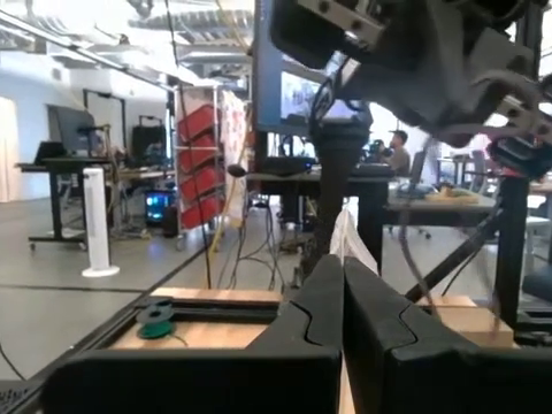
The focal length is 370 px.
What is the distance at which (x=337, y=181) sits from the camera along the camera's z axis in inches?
24.51

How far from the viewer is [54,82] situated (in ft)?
17.46

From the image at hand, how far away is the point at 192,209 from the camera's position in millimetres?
3885

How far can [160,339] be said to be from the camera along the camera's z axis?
70.0 centimetres

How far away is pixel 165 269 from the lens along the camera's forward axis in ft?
11.71

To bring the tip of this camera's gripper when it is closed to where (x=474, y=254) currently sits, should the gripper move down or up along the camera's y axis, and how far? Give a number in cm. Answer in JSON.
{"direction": "down", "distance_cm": 7.6}

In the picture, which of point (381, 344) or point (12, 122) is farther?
point (12, 122)

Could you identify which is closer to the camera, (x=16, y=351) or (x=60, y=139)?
(x=16, y=351)

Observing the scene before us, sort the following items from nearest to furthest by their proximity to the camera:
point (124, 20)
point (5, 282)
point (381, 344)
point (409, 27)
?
point (381, 344) < point (409, 27) < point (5, 282) < point (124, 20)

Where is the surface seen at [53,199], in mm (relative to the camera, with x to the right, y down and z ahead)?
(-2264, -75, 3980)

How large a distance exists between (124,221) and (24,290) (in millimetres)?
1773

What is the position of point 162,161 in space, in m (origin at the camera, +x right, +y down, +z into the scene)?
(-1.493, -0.603, 5.096)

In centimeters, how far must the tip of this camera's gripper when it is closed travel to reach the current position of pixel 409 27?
16.2

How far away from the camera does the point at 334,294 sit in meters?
0.08

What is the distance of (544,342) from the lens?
696mm

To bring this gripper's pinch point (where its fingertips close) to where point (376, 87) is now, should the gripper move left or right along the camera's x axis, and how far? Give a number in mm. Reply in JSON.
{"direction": "right", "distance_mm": 41}

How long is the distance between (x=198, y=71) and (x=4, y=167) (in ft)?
9.22

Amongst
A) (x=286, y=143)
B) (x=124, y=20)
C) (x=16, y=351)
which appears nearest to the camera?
(x=286, y=143)

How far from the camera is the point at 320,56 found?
0.23 m

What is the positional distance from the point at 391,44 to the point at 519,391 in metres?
0.21

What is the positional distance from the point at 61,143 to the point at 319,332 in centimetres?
432.6

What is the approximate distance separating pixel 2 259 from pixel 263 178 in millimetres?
3866

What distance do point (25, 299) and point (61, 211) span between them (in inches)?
57.60

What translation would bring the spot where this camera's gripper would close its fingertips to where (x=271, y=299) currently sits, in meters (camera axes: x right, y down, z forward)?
(-0.027, 0.190, 0.740)

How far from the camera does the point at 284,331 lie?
6.2 cm

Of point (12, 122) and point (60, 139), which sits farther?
point (12, 122)

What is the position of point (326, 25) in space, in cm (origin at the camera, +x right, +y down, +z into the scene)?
(3.0, -10.8, 22.1)
